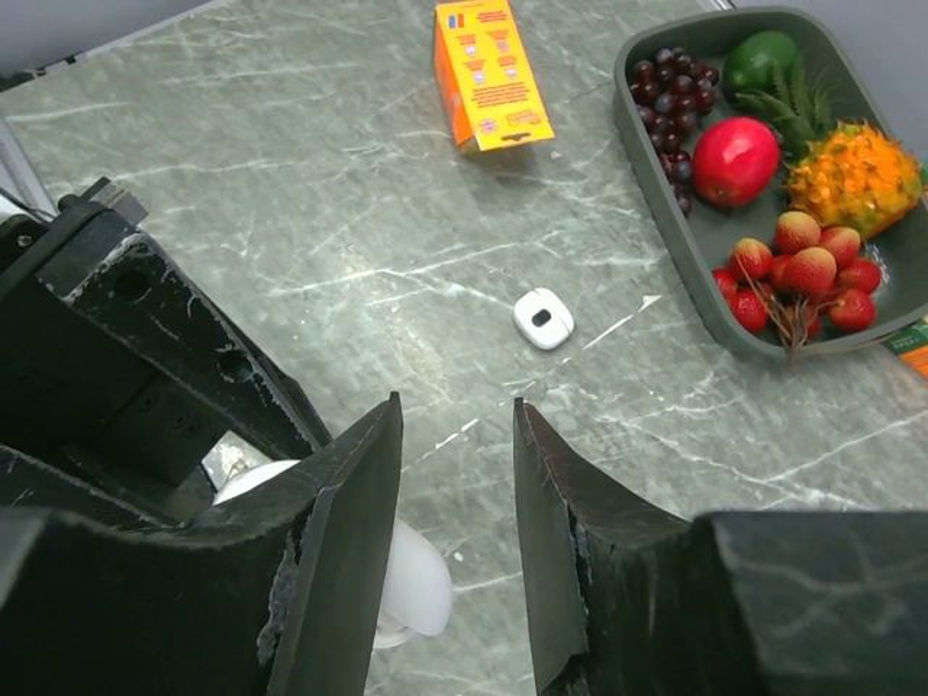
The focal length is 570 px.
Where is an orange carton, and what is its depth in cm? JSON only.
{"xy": [485, 76], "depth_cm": 51.7}
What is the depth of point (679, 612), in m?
0.037
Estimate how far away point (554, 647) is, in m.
0.072
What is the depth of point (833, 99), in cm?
57.6
